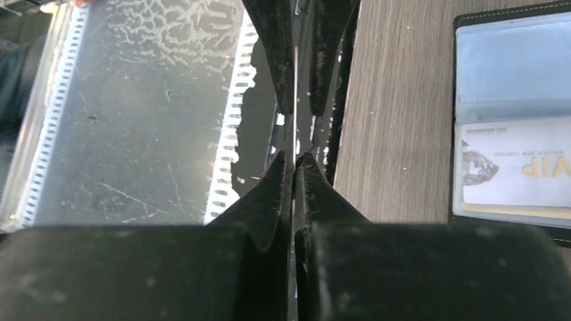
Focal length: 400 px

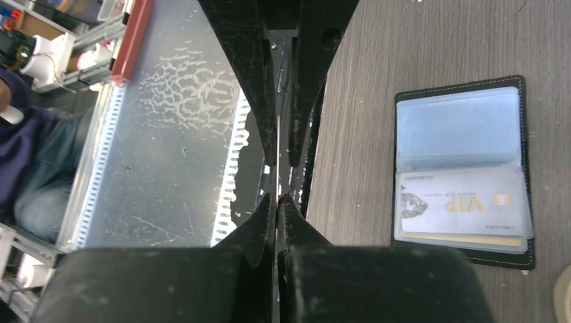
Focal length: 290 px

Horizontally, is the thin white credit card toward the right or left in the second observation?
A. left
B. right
B
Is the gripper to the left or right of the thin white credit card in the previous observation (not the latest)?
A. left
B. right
A
